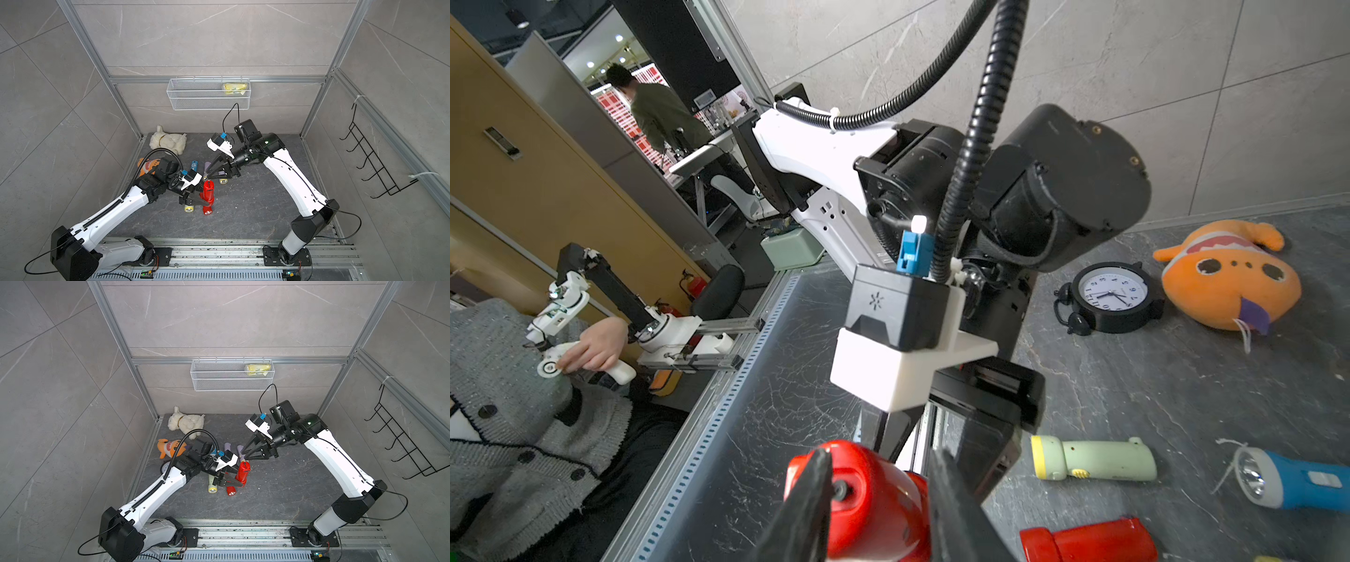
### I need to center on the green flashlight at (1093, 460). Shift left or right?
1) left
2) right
2

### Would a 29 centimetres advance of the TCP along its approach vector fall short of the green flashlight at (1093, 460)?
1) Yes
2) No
2

